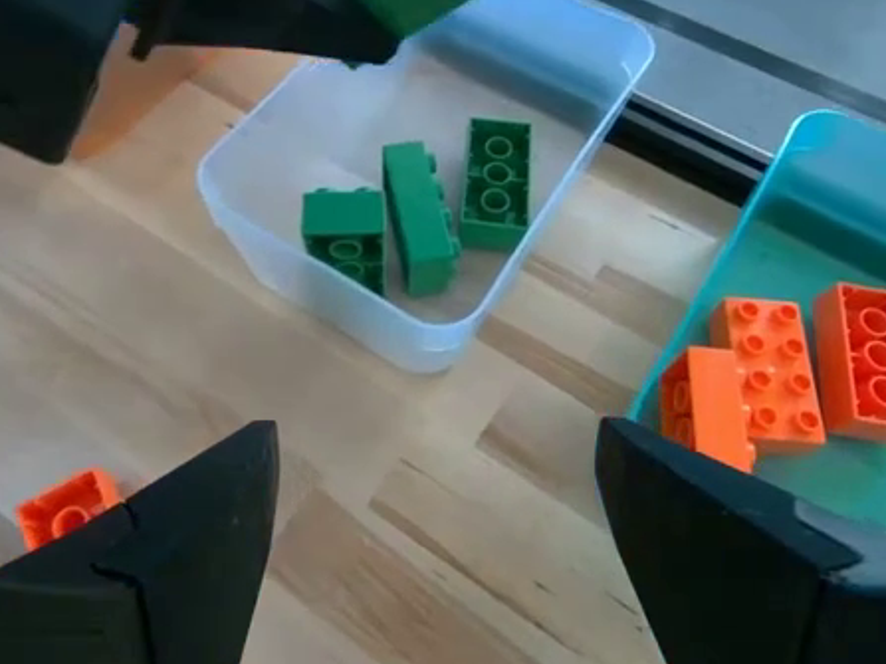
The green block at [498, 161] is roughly 3 centimeters across.
